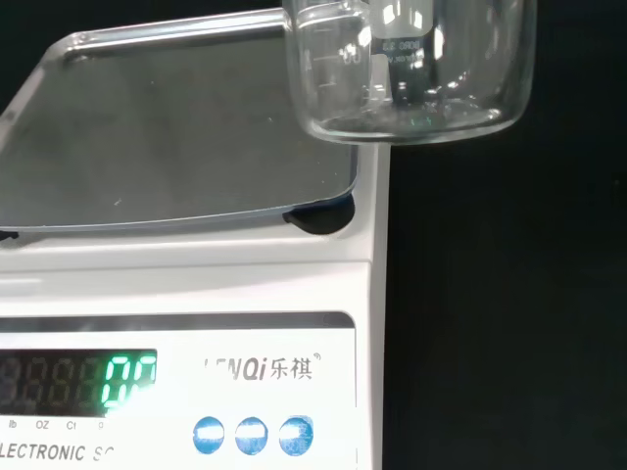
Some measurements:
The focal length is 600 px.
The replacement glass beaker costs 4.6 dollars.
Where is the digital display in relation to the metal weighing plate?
The digital display is below the metal weighing plate, on the front of the scale.
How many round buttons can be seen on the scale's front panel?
There are three round buttons.
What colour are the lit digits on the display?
Green
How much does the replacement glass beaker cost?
4.6 dollars
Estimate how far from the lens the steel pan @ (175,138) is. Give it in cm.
28.8 cm
